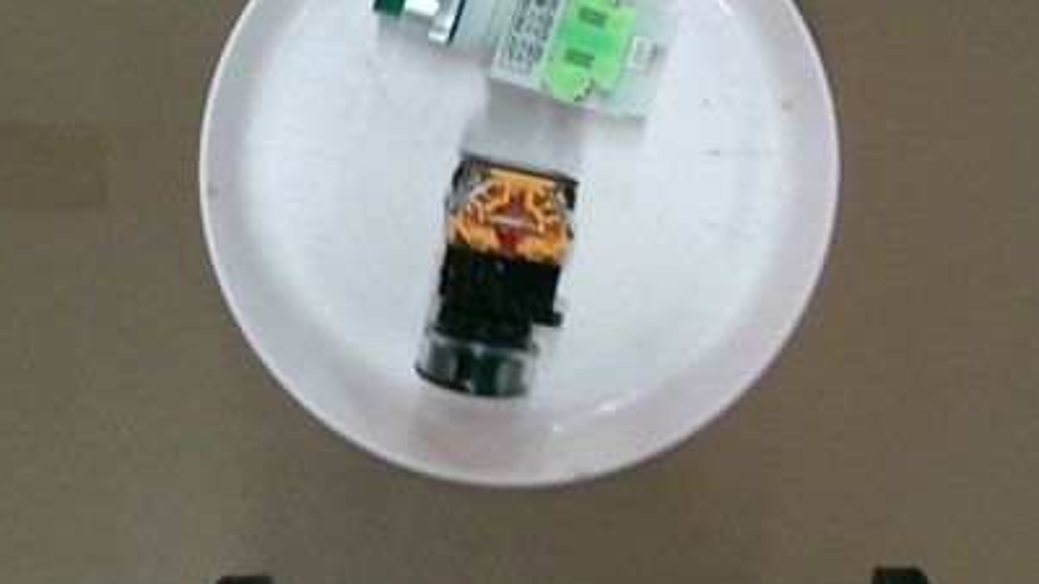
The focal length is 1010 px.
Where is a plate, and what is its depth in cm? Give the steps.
Location: (323, 229)
Edges: (198, 170), (837, 170)
Size in the image = 837 - 198 = 639 px
Physical size ~ 18.9 cm
Distance = focal length * physical size / size in the image = 1010 * 18.9 / 639 = 29.9 cm
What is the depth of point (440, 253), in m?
0.304
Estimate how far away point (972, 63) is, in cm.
33.5
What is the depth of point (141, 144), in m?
0.283
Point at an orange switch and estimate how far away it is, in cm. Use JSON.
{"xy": [502, 273], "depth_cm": 28.6}
